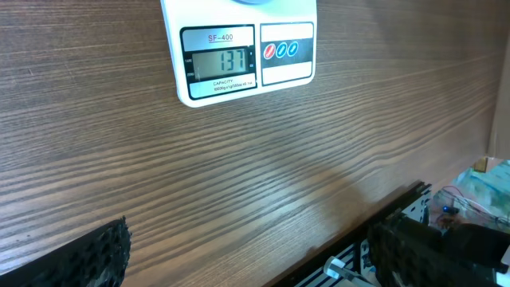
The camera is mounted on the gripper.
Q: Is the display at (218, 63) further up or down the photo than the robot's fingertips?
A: up
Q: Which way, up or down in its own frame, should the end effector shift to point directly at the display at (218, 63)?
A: up
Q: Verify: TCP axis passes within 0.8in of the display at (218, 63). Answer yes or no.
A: no
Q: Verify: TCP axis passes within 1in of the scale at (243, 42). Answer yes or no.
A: no
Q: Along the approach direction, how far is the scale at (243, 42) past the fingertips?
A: about 16.5cm
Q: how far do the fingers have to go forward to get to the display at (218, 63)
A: about 14.9cm
